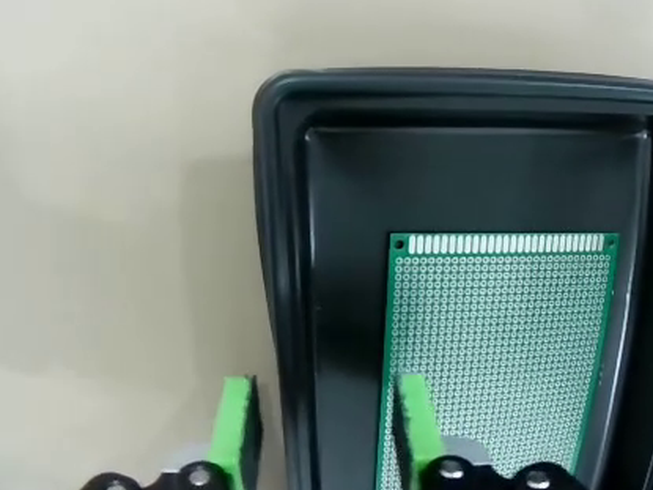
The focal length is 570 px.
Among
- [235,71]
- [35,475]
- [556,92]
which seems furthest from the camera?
[35,475]

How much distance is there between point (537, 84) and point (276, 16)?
73 mm

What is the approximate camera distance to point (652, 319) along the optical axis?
171mm

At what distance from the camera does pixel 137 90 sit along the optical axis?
5.89 inches

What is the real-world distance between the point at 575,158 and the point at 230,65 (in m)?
0.109

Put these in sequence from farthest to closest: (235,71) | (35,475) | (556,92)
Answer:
(35,475)
(235,71)
(556,92)

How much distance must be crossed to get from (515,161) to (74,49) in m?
0.134

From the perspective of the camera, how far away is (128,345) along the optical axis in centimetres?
16.6

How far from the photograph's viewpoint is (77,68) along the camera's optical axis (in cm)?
14.6

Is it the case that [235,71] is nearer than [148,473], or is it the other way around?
[235,71]

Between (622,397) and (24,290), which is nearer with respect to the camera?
(24,290)

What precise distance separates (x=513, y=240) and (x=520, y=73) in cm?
5.9

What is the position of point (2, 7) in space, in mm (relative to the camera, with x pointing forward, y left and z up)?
(138, 96, 69)

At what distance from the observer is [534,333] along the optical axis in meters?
0.179

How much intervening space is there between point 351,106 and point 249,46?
0.131 feet

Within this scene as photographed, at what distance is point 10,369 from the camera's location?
0.163 meters

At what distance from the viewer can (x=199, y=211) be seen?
0.159 metres

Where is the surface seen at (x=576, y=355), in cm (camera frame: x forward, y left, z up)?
(18.3, -8.7, -3.9)

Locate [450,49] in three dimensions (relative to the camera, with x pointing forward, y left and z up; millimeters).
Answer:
(157, -37, 57)

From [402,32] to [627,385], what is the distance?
0.146m

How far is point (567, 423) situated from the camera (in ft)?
0.624

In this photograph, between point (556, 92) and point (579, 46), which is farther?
point (579, 46)

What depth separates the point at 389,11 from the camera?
6.02 inches
